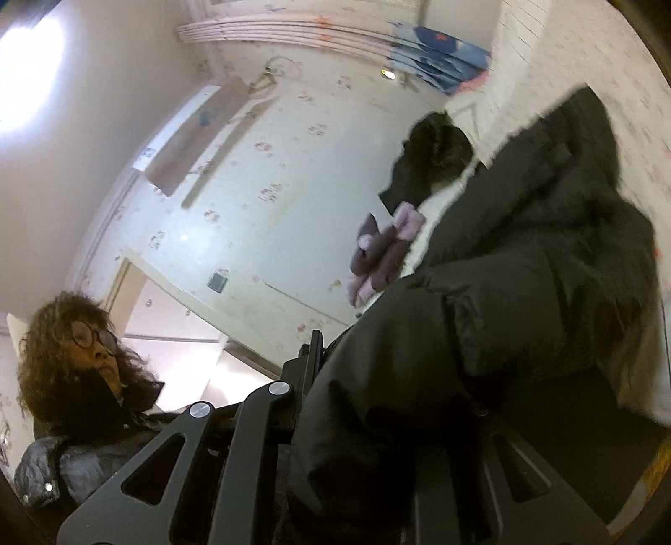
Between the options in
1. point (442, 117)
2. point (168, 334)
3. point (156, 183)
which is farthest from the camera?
point (168, 334)

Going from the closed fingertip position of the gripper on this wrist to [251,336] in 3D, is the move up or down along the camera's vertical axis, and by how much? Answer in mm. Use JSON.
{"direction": "down", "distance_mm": 275}

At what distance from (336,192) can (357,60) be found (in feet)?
3.05

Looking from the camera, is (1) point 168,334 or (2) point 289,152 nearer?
(2) point 289,152

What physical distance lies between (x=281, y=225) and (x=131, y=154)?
1.62 metres

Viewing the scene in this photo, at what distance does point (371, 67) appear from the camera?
1224 mm

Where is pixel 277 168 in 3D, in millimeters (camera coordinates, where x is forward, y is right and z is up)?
(1492, -342, 677)

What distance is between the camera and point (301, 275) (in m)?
1.34

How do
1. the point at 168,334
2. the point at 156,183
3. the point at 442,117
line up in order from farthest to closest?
the point at 168,334, the point at 156,183, the point at 442,117

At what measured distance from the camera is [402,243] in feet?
2.98

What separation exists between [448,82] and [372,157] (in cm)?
68.4

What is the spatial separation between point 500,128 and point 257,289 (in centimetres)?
131.0

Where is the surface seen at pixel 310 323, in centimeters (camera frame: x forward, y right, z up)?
(128.6, -11.1, -23.5)

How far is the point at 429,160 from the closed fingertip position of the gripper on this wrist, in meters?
1.12

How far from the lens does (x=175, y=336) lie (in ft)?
9.60

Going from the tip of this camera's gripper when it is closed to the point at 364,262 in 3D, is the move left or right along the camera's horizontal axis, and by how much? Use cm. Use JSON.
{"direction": "right", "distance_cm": 11.6}

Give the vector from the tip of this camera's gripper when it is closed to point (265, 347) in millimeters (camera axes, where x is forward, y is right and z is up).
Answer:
(1136, -345, -329)

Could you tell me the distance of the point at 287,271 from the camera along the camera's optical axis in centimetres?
134.6

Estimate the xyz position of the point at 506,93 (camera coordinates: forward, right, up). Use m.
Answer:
(0.569, 0.602, 0.635)

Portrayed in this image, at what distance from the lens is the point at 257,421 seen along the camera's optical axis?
0.228 ft

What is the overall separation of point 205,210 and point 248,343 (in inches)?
33.88

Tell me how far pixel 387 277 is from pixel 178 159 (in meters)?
1.50

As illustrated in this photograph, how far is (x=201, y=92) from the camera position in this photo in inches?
56.41

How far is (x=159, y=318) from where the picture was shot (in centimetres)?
260.1

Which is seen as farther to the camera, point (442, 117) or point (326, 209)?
point (326, 209)

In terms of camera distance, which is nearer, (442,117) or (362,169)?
(442,117)

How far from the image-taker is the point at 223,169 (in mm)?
1508
